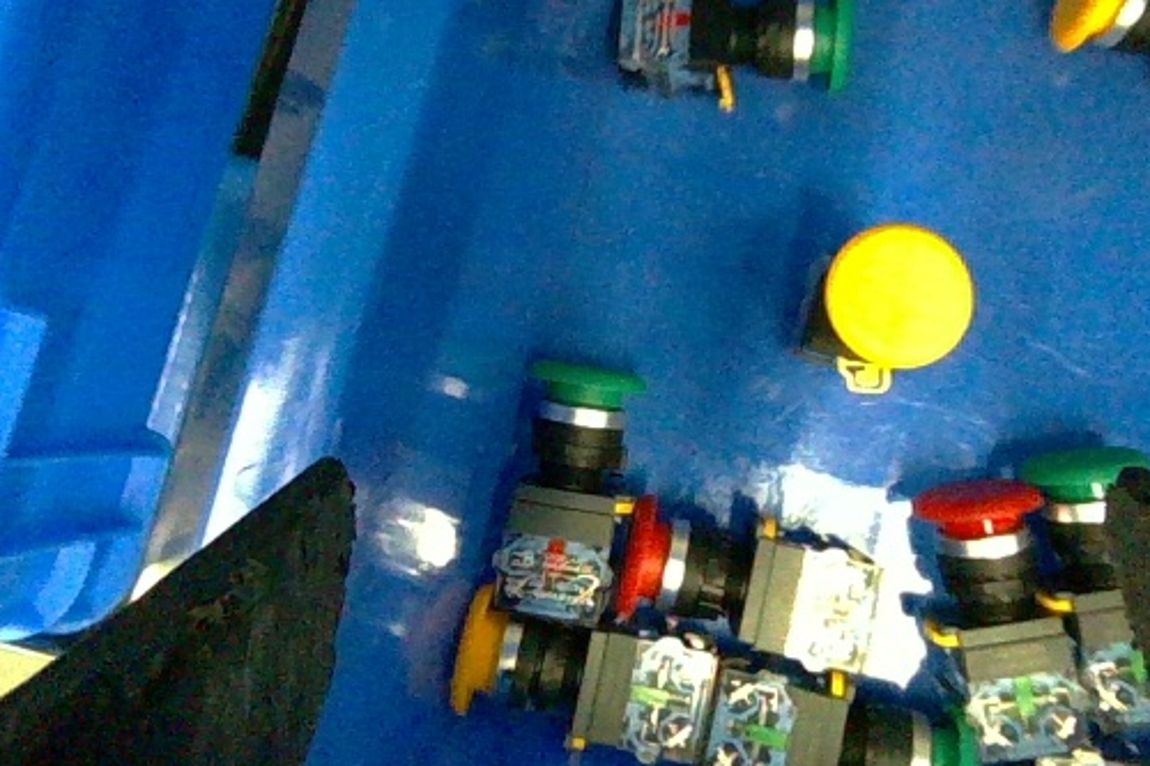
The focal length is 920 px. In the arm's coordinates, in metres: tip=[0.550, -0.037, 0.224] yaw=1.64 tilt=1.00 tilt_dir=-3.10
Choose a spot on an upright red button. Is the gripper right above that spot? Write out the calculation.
Upright red button: at (980, 511)
Going straight down, the gripper lands at: (616, 647)
Error right in the picture ≈ 0.100 m
Error up in the picture ≈ 0.035 m
Picture right, in the arm's axes = (cos(yaw), sin(yaw)) = (cos(1.64), sin(1.64)) = (-0.069, 0.998)
Picture up, in the arm's axes = (-sin(yaw), cos(yaw)) = (-0.998, -0.069)
Move = error right * picture right + error up * picture up = 0.100 * (-0.069, 0.998) + 0.035 * (-0.998, -0.069) = (-0.042, 0.097) m
Target = tip + move = (0.550, -0.037) + (-0.042, 0.097) = (0.508, 0.060) m
Length of the move = sqrt((-0.042)^2 + 0.097^2) = 0.106 m
Lined up (within 0.02 m)? 0.106 >= 0.02, so no
